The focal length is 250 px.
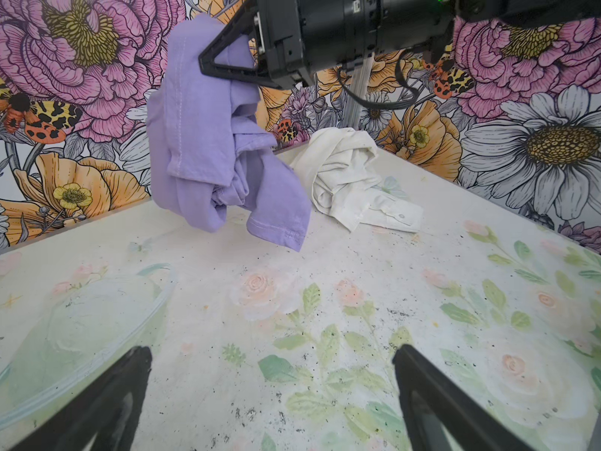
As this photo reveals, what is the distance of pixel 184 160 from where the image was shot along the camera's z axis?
243 mm

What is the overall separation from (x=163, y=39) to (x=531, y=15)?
1.744 ft

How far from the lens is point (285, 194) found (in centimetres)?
29.4

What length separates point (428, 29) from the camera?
19.4cm

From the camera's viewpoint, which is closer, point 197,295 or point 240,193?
point 240,193

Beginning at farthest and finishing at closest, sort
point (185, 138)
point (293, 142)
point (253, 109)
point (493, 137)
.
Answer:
point (293, 142), point (493, 137), point (253, 109), point (185, 138)

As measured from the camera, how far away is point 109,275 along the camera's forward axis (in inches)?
15.87

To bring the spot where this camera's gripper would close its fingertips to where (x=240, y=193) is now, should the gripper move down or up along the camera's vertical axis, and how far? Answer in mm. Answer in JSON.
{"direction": "up", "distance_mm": 81}

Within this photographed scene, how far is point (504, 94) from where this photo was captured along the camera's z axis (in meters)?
0.62

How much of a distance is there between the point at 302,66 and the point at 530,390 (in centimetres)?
45.1

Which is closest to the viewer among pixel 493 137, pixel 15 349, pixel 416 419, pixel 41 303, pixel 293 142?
pixel 416 419

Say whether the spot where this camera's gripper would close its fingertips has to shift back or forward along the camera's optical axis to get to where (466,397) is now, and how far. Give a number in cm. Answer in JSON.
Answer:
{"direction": "back", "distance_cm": 1.8}

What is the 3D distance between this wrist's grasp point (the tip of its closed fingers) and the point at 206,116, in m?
0.21

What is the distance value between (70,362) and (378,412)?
1.303 feet

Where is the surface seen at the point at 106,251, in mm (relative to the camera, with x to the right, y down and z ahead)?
(-363, 46, 436)

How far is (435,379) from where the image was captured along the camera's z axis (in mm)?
82

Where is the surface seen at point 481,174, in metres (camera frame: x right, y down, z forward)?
(0.466, -0.126, 0.716)

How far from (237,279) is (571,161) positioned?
0.72 meters

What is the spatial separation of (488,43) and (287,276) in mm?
657

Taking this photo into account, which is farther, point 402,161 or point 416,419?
point 402,161

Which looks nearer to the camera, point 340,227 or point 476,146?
point 340,227

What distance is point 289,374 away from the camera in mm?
333

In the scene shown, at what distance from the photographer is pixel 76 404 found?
0.196 ft

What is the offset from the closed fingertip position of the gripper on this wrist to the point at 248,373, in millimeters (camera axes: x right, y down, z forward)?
(-58, 130, 233)

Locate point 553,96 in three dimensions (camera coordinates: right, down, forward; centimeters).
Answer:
(50.7, -24.6, 57.0)

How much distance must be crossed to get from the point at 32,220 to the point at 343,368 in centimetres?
62.5

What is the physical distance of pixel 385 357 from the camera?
1.195 ft
